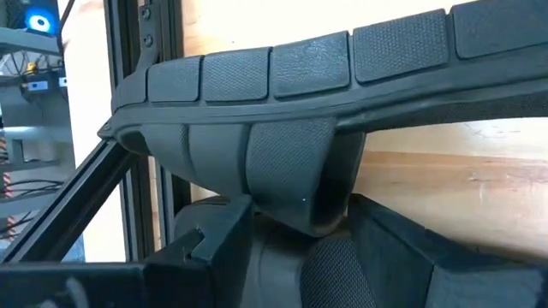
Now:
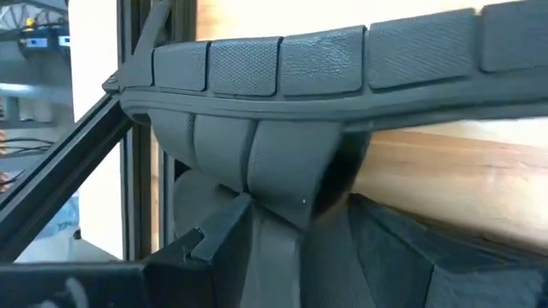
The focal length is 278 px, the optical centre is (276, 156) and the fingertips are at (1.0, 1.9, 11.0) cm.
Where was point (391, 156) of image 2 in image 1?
[383, 178]
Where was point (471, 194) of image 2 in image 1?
[463, 209]
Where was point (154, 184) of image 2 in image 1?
[155, 221]
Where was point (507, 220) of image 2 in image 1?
[502, 232]
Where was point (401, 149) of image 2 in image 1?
[391, 170]
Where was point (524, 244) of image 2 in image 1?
[521, 254]
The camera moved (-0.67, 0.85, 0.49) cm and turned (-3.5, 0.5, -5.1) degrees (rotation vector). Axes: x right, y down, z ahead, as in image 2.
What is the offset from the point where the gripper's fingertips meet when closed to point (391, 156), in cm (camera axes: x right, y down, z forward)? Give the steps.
In image 1: (383, 178)
Lens distortion: small
With the camera's turn undone = (383, 178) rotated by (3.5, -0.5, 5.1) degrees = (378, 170)
Parallax in y = 170 - 156 = 14 px
Pixels from centre = 170 - 156 = 14 px
Depth = (focal length * move down - pixels from centre * move ahead) / parallax = (278 * 0.85 - 14 * 0.49) / 14 = (236.3 - 6.86) / 14 = 229.44 / 14 = 16.4 cm
Right of the camera = (x - centre x) * depth / focal length = (391 - 276) * 16.4 / 278 = 6.8 cm
Down from the camera = (y - centre y) * depth / focal length = (156 - 156) * 16.4 / 278 = 0.0 cm
From the fingertips = (right, down, depth) - fingertips = (6.8, 0.0, 16.4) - (1.0, 1.9, 11.0) = (5.8, -1.9, 5.4) cm
Between the fingers? no
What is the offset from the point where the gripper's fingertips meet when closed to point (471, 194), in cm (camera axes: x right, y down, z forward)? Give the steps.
In image 1: (463, 209)
Lens distortion: small
With the camera's turn undone = (463, 209) rotated by (3.5, -0.5, 5.1) degrees = (453, 207)
Parallax in x = 453 - 471 = -18 px
Pixels from centre = 453 - 276 = 177 px
Depth = (focal length * move right - pixels from centre * move ahead) / parallax = (278 * (-0.67) - 177 * 0.49) / (-18) = (-186.26 - 86.73) / (-18) = -272.99 / (-18) = 15.2 cm
Right of the camera = (x - centre x) * depth / focal length = (471 - 276) * 15.2 / 278 = 10.7 cm
Down from the camera = (y - centre y) * depth / focal length = (194 - 156) * 15.2 / 278 = 2.1 cm
From the fingertips = (right, down, depth) - fingertips = (10.7, 2.1, 15.2) - (1.0, 1.9, 11.0) = (9.7, 0.2, 4.2) cm
Between the fingers? no
